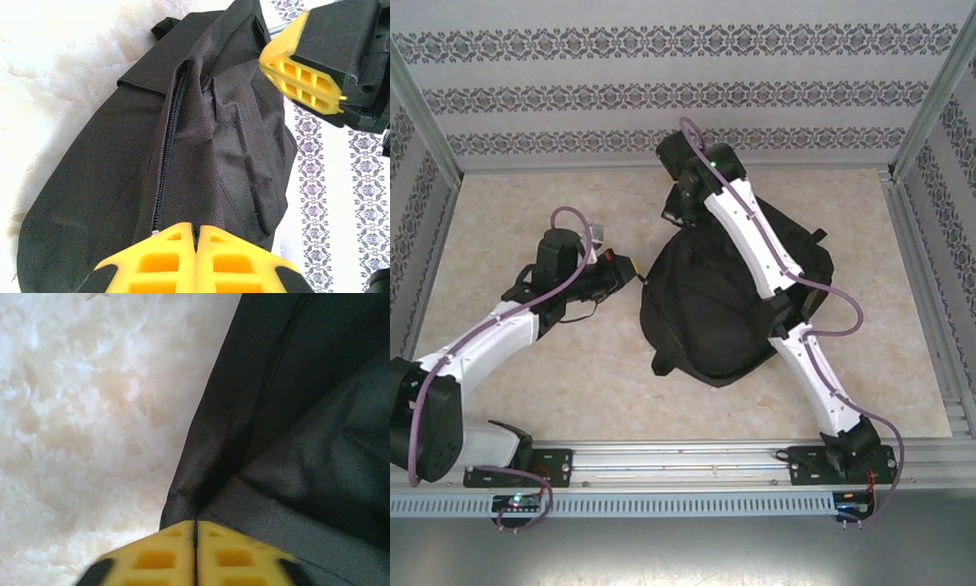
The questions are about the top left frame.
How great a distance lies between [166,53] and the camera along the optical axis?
252 millimetres

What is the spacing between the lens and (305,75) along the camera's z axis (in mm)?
155

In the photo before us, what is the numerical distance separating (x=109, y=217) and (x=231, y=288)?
5.36 inches

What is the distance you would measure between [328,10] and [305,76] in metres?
0.038

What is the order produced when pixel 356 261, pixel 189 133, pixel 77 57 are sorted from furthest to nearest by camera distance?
pixel 356 261, pixel 77 57, pixel 189 133

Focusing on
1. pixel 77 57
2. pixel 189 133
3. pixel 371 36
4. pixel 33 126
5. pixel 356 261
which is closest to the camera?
pixel 371 36

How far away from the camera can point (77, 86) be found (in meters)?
0.239

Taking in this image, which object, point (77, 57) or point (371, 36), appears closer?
point (371, 36)

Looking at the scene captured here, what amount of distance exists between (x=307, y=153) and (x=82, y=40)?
653 millimetres

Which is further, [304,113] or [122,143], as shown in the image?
[304,113]

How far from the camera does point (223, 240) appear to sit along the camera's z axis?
7.8 centimetres

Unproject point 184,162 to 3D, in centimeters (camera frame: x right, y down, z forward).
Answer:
(-0.7, 1.1, 17.0)

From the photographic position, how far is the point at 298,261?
0.717 metres

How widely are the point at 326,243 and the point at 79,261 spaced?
2.276 feet

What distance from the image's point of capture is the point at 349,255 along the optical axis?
647 millimetres

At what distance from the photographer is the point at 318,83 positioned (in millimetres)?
150

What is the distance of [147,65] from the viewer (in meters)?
0.242

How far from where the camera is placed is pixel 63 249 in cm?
17.5

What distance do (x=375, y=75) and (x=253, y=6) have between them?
0.640 ft

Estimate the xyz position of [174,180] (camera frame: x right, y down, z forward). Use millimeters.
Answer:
(-13, 22, 164)

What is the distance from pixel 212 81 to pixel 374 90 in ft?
0.359

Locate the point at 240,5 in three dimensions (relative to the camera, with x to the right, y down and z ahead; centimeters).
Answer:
(4.7, -14.6, 26.0)
